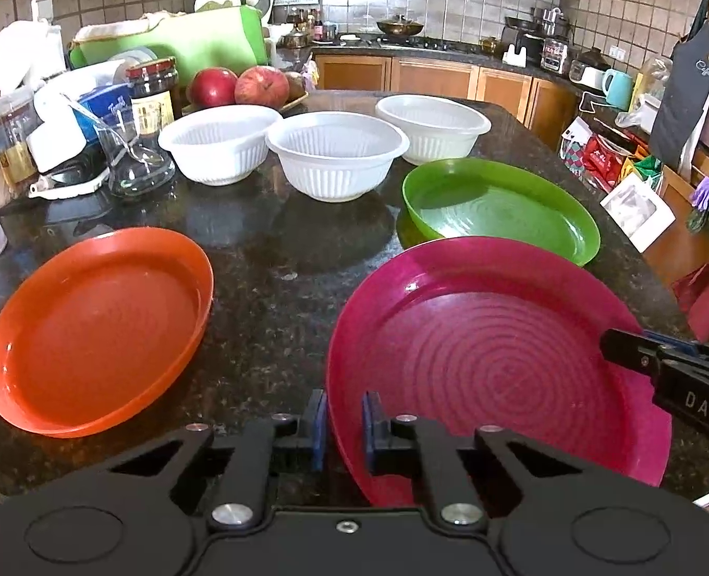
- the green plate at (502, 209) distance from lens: 346 mm
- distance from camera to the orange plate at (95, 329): 222 mm
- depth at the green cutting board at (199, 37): 567 mm
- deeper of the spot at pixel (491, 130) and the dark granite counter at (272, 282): The spot at pixel (491, 130)
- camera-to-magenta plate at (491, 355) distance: 191 mm
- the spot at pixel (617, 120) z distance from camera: 1553 mm
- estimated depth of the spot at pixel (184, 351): 193 mm
